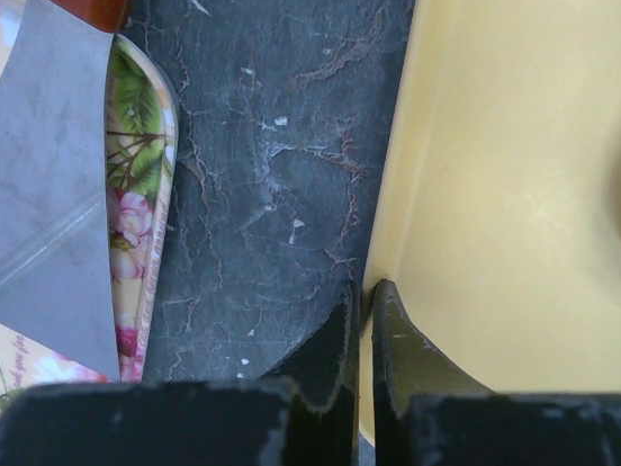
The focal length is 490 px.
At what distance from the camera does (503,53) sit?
4.45 inches

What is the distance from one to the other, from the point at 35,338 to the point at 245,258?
0.295 feet

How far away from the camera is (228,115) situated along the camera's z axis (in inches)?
5.60

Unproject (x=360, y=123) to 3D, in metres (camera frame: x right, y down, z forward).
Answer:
(0.014, -0.030, 0.133)

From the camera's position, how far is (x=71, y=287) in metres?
0.171

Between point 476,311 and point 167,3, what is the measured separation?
0.122 meters

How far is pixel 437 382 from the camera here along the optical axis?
7.5 centimetres

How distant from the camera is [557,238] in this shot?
12.7cm

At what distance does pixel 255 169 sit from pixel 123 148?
4.0 centimetres

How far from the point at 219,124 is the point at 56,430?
0.119m

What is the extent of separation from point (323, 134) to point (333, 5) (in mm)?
33

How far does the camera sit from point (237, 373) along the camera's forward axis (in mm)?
184

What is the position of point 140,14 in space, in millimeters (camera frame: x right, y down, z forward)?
(-45, -59, 136)

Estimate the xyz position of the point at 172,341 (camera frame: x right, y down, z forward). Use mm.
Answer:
(-49, 40, 185)

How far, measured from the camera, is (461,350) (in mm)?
151

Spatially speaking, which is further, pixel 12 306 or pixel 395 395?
pixel 12 306

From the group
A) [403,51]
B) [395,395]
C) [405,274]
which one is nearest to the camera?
[395,395]

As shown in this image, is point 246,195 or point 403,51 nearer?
point 403,51

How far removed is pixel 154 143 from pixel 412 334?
95 mm

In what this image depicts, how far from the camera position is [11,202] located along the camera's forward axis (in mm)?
159

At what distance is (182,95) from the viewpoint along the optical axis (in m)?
0.143

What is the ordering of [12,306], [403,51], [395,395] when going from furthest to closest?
1. [12,306]
2. [403,51]
3. [395,395]

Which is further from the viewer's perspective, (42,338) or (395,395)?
(42,338)
